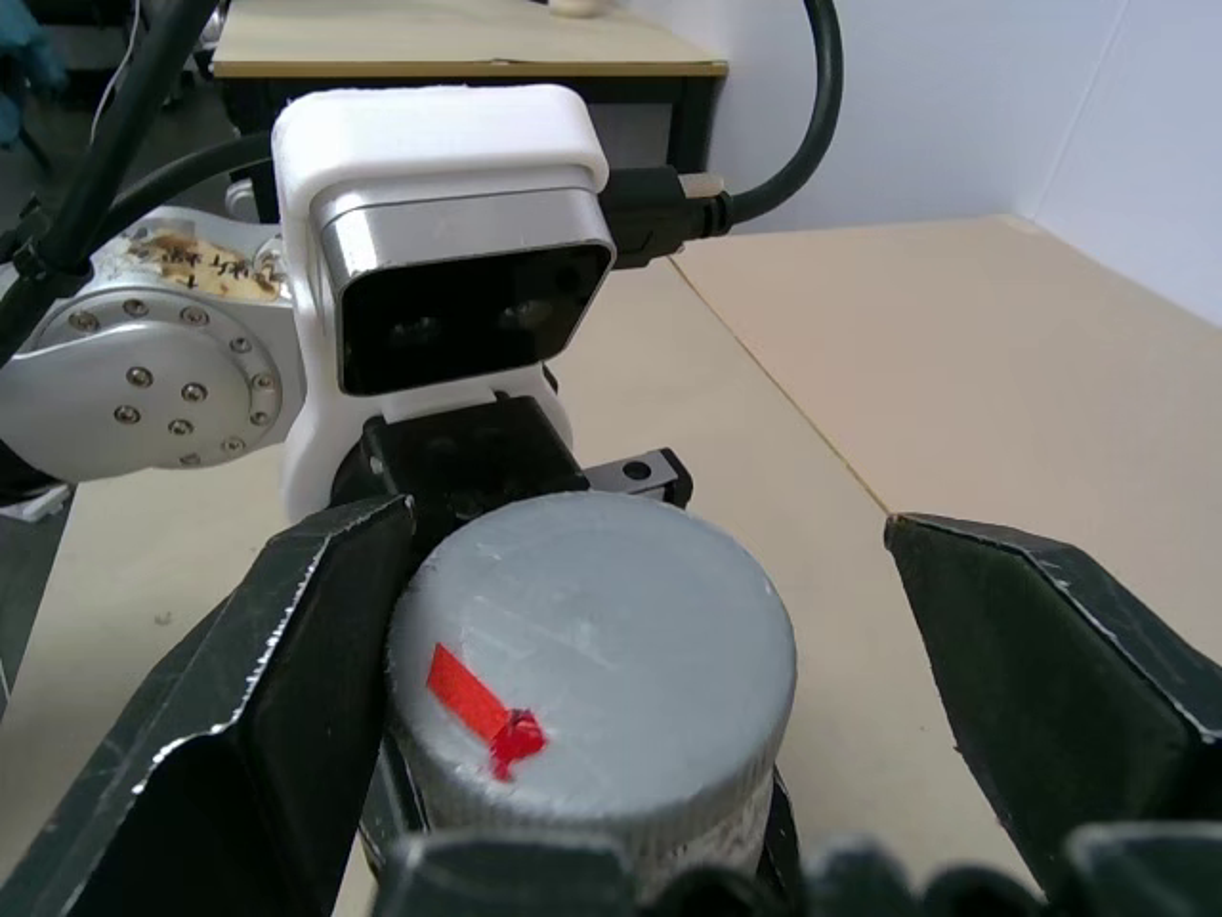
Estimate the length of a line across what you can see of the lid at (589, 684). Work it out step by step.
True span ~ 4.4 cm
Endpoints: (387, 641), (785, 727)
Apparent span = sqrt((785 - 387)**2 + (727 - 641)**2) = 407 px
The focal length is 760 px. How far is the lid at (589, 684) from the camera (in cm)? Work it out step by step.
Distance = focal length * true span / apparent span = 760 * 4.4 / 407 = 8.2 cm
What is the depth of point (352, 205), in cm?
10.1
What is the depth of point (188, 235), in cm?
17.8
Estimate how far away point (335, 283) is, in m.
0.102
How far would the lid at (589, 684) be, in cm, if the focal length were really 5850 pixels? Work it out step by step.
Distance = focal length * true span / apparent span = 5850 * 4.4 / 407 = 63.2 cm
